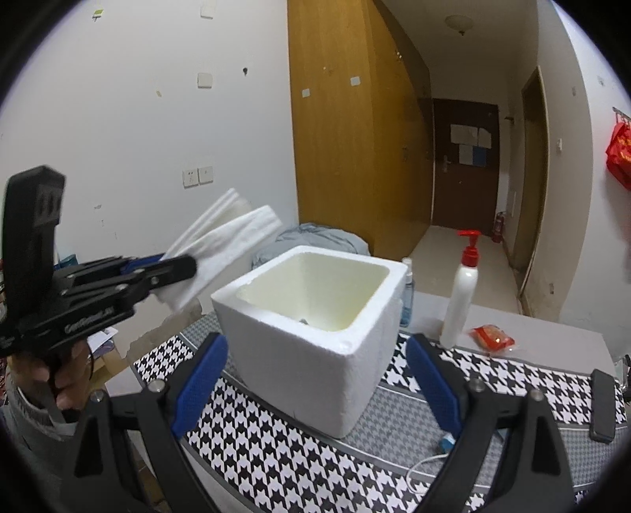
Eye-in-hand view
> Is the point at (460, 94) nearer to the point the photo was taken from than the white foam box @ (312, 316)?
no
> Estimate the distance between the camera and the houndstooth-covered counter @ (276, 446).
232 mm
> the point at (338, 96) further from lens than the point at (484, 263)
no
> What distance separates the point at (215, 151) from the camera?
1065 mm
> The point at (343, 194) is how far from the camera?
1484 mm
